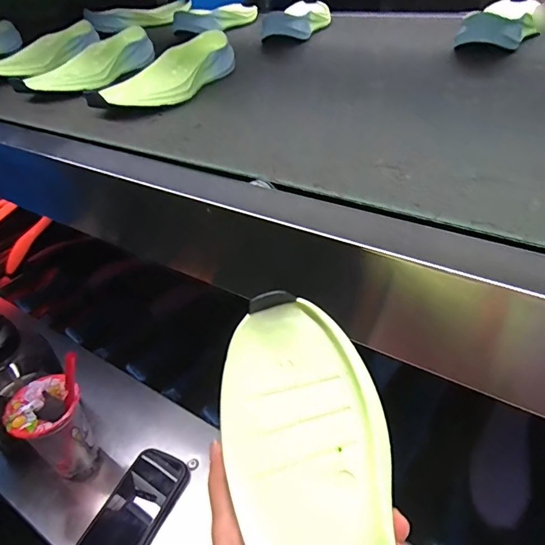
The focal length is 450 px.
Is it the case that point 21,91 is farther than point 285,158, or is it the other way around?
point 21,91

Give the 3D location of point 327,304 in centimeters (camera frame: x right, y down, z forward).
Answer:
(9.1, 5.2, 73.6)

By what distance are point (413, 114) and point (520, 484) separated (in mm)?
484

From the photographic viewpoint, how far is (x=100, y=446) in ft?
2.176

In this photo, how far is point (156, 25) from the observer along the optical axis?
41.66 inches

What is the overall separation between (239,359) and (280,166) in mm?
201

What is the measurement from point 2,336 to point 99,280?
1.037 ft

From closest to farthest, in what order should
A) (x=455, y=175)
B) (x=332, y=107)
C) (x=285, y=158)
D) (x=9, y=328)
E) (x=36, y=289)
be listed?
(x=455, y=175), (x=285, y=158), (x=332, y=107), (x=9, y=328), (x=36, y=289)

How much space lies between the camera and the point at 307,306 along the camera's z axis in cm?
27.8

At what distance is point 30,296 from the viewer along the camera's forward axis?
1101 mm

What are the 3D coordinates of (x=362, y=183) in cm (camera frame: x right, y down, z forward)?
(7.4, -7.3, 36.7)

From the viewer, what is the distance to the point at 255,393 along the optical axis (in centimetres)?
28.2

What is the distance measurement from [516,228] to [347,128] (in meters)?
0.219

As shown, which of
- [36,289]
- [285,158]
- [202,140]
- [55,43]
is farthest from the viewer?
[36,289]

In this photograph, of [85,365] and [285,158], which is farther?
[85,365]

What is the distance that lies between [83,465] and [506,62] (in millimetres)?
811

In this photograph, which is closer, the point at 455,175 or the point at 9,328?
the point at 455,175

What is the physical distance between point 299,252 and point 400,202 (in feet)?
1.232

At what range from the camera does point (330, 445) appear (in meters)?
0.269

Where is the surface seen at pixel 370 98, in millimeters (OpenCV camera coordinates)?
(117, -210, 536)

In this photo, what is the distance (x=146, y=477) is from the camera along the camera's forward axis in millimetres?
618

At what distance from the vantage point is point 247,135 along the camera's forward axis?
1.549ft

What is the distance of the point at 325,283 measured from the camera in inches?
28.77
